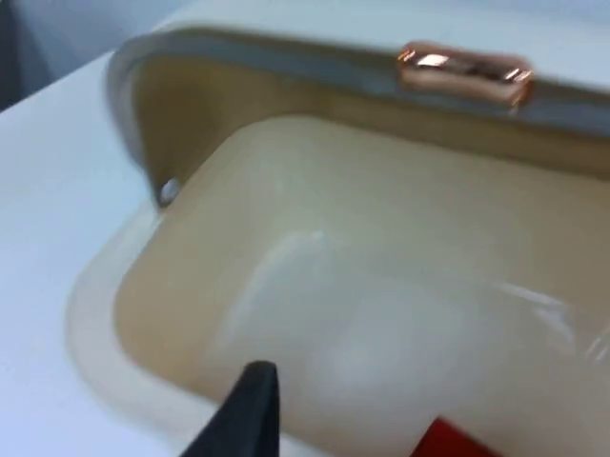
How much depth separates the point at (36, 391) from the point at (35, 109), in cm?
25.1
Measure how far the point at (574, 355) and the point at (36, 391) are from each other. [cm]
37.5
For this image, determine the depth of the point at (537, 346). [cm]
41.5
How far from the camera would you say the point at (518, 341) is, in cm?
41.8
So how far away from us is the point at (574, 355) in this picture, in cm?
40.8
